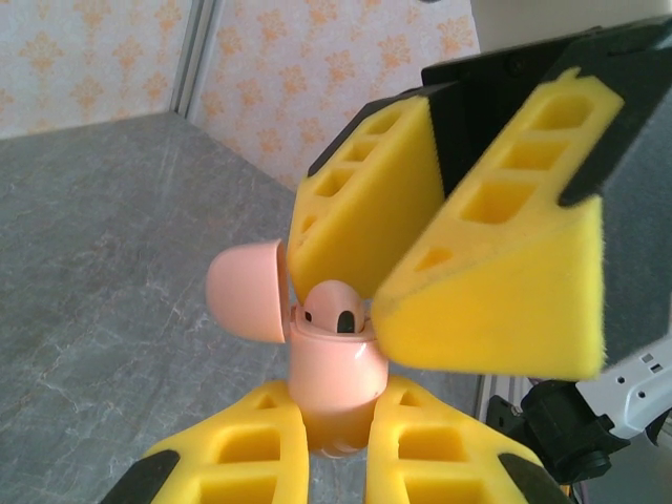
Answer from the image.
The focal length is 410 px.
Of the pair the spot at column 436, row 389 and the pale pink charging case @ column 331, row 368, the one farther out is the spot at column 436, row 389.
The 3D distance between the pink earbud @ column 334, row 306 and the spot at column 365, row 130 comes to 61mm.
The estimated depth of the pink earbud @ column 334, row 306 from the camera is 78mm.
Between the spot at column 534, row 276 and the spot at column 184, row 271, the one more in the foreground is the spot at column 534, row 276.
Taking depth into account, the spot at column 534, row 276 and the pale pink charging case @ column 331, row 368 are 37mm apart.
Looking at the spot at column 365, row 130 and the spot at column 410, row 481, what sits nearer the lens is the spot at column 410, row 481.
